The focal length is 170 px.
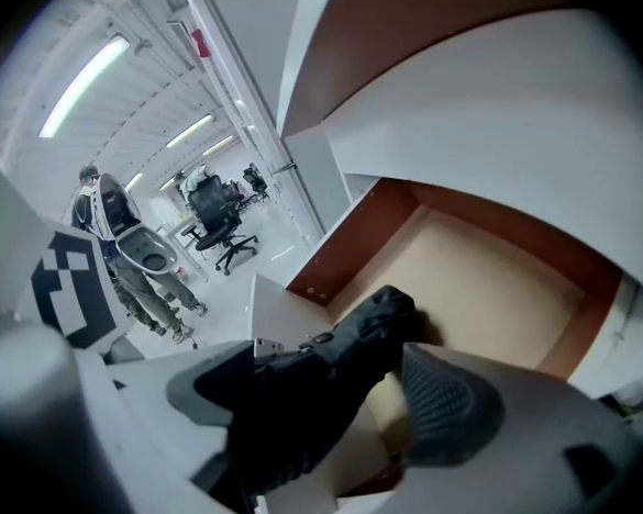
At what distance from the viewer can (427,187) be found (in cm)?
21.4

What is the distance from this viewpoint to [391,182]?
9.31 inches

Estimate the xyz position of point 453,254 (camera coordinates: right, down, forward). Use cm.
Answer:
(17.4, -0.4, 18.5)

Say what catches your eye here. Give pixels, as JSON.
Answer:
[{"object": "folded black umbrella", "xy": [347, 345]}, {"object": "open drawer", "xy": [490, 275]}]

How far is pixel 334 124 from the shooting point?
169 millimetres

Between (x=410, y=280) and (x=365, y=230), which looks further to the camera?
(x=365, y=230)

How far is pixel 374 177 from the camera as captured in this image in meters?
0.234

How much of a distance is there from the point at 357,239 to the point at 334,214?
1.110 ft

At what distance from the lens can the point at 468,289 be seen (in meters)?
0.151

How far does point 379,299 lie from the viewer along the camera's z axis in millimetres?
158

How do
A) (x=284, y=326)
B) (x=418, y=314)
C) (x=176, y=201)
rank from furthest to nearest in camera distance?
1. (x=176, y=201)
2. (x=284, y=326)
3. (x=418, y=314)

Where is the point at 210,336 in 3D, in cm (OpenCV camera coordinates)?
(-85.6, 60.7, 106.7)

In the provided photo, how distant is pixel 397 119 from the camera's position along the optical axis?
8.9cm

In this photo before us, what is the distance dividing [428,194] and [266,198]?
14.068 feet

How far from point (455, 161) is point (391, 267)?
199 mm

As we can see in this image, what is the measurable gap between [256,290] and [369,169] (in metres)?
0.214

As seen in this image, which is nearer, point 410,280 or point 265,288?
point 410,280

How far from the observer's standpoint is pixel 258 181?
12.728 feet
